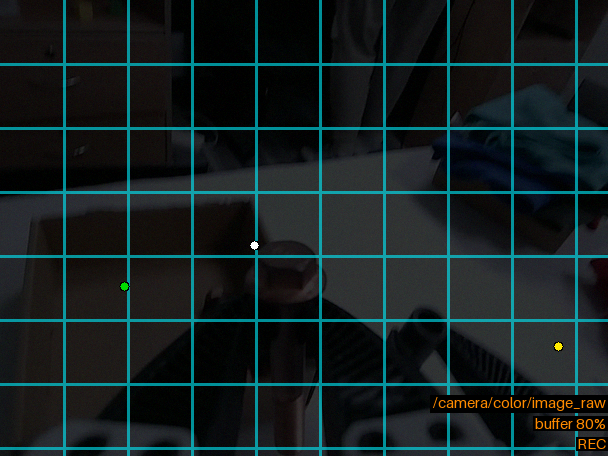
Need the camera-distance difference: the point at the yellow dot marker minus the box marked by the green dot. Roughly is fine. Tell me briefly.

Around 5 cm, I think.

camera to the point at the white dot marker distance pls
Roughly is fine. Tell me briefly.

Maybe 31 cm.

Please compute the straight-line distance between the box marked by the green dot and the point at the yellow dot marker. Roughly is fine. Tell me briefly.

It comes to 33 cm.

